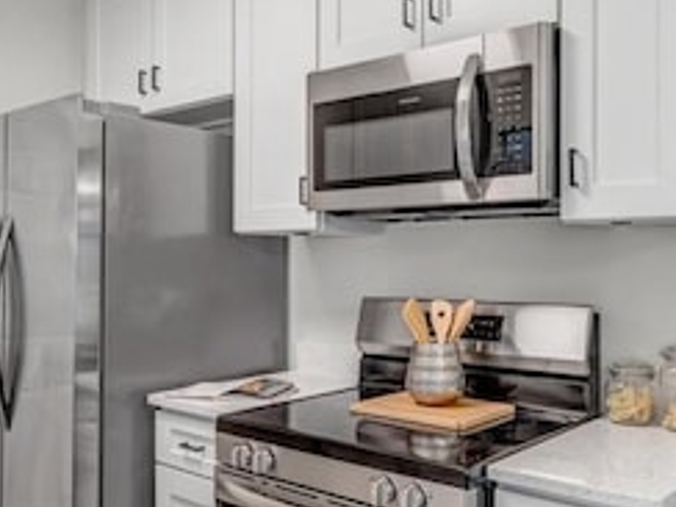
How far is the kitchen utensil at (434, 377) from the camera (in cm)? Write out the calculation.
Edge pixels: (434, 341), (434, 406)
Physical size ≈ 16.5 cm
Size in the image = 406 - 341 = 65 px
Focal length ≈ 780 px
Distance = focal length × physical size / size in the image = 780 × 16.5 / 65 = 198.0 cm
